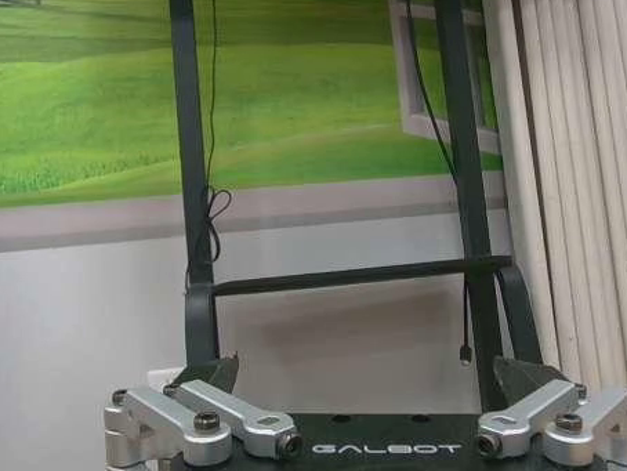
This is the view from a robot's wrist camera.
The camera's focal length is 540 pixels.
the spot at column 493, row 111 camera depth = 115.3 centimeters
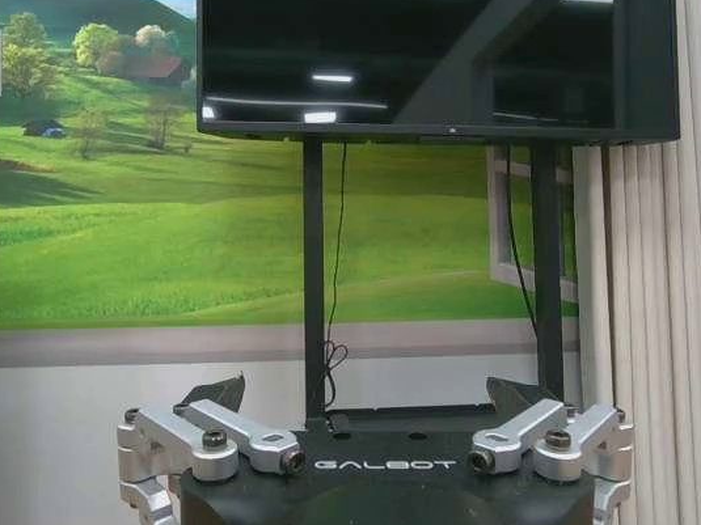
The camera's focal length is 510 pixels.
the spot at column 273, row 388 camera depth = 117.5 centimeters
